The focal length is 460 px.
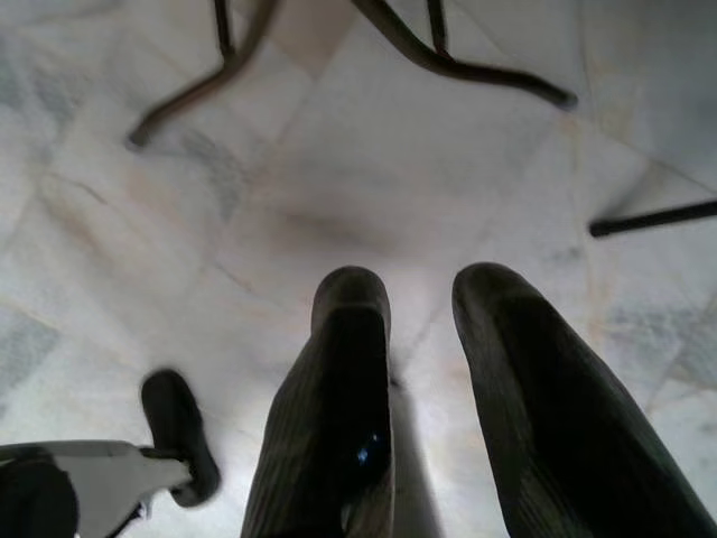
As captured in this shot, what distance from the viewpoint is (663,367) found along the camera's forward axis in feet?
2.145

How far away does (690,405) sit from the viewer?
0.654 metres

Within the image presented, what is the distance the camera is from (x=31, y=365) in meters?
0.656

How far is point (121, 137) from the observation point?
65.9 cm

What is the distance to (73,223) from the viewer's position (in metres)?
0.659

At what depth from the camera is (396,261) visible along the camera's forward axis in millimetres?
649

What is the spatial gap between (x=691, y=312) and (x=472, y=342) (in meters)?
0.742

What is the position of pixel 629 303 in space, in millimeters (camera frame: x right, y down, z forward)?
(400, 51, 654)

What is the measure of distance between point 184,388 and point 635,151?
0.740m

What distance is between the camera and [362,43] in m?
0.653

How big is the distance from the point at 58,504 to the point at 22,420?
0.411 metres

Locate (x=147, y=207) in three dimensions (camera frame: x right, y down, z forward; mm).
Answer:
(-301, -87, 656)

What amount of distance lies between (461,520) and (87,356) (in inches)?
22.94

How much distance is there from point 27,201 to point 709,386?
1032 millimetres

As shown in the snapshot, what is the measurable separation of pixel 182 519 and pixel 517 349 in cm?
73.0

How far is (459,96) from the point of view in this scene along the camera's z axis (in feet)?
2.137

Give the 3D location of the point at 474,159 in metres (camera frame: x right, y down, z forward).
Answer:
(0.172, -0.156, 0.651)

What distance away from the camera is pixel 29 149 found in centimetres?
66.4
